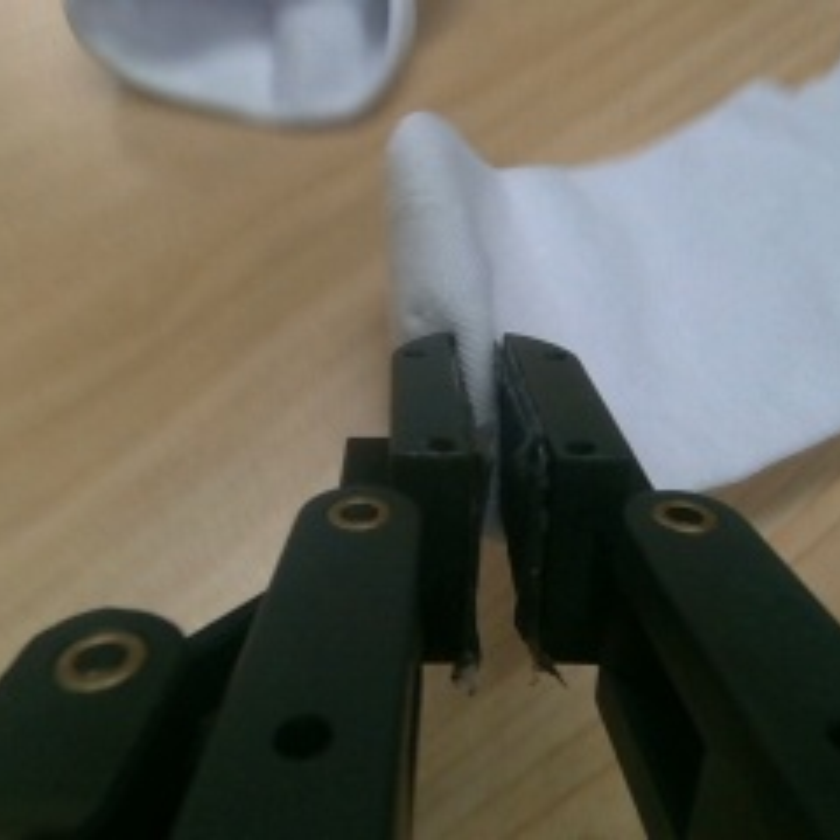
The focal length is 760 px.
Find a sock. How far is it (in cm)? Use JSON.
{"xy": [281, 61], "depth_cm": 19.1}
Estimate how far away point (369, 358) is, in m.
0.161
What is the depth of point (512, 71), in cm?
20.2
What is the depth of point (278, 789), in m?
0.048
